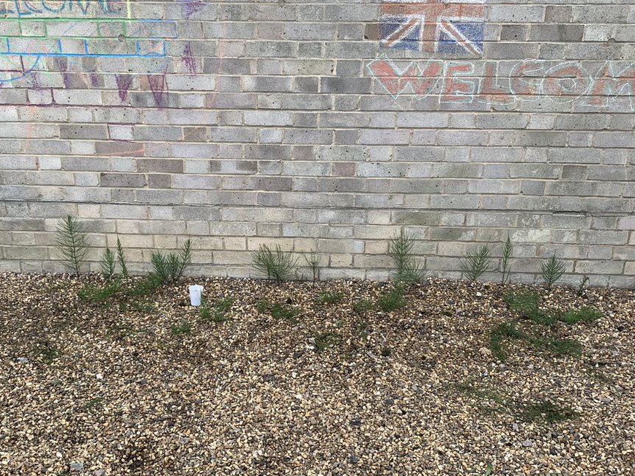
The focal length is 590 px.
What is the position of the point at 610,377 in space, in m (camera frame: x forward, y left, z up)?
(3.71, -1.78, -0.85)

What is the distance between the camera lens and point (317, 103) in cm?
434

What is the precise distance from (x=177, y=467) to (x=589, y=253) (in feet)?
11.5

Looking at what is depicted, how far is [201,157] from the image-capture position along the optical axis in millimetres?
4434

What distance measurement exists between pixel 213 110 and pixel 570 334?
2.97 meters

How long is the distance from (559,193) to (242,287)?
251cm

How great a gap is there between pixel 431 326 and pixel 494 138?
4.80 feet

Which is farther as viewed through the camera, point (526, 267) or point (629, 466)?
point (526, 267)

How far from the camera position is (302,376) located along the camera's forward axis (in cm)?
358

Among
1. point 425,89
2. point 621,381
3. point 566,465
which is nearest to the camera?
point 566,465

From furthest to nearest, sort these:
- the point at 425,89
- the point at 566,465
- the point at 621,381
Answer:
the point at 425,89 > the point at 621,381 > the point at 566,465

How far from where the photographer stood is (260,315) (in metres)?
4.24

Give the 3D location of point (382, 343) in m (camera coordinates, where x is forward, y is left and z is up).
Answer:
(3.95, -0.43, -0.70)

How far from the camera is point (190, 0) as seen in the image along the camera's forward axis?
411 cm

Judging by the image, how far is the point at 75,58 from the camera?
4.18 meters

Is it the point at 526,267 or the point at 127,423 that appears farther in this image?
the point at 526,267

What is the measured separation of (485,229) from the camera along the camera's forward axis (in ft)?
15.3

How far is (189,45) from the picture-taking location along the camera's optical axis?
13.7 ft

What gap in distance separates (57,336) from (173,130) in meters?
1.69

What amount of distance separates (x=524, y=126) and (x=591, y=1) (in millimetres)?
894

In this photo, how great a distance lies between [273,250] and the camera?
4.68 metres

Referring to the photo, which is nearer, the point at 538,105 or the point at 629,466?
the point at 629,466

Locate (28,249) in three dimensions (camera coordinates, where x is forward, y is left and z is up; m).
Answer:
(4.60, 2.32, -0.09)
